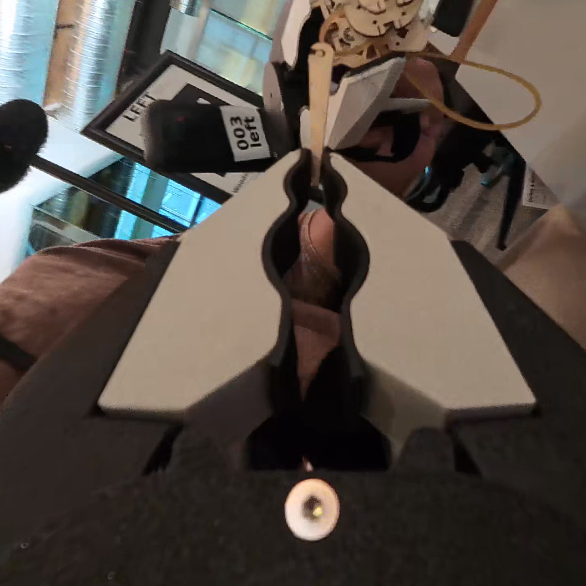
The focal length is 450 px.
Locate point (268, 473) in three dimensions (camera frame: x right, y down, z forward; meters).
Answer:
(-0.002, 0.020, 0.059)

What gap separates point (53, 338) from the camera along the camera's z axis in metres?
0.366

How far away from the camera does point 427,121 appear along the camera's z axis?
0.248 meters

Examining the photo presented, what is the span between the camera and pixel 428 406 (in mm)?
68

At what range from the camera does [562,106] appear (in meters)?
0.315

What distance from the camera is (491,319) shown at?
3.05 inches

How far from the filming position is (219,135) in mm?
280

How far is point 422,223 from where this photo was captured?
98 mm

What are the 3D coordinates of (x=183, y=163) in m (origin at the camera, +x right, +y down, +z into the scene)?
(-0.066, -0.082, 0.269)

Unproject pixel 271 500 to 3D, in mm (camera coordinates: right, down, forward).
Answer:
(-2, 22, 57)

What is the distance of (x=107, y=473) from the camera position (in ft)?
0.210

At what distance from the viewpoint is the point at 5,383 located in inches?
13.43
